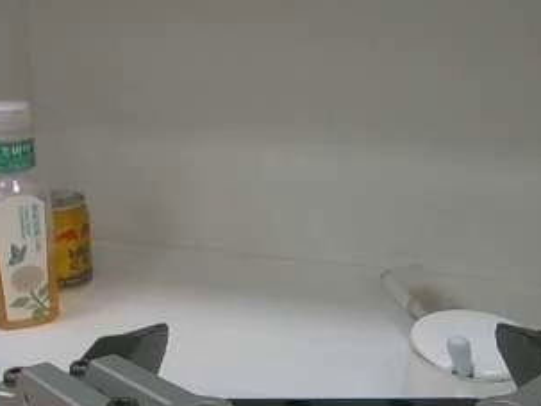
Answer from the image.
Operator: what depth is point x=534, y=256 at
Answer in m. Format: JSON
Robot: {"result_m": 0.752}
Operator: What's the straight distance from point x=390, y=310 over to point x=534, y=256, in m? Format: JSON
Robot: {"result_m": 0.180}
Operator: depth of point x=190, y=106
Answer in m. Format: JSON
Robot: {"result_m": 0.789}
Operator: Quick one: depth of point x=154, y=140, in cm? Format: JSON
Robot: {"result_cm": 81.3}
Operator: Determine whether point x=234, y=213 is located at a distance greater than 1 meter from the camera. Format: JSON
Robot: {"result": false}
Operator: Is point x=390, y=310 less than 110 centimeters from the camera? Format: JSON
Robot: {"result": true}
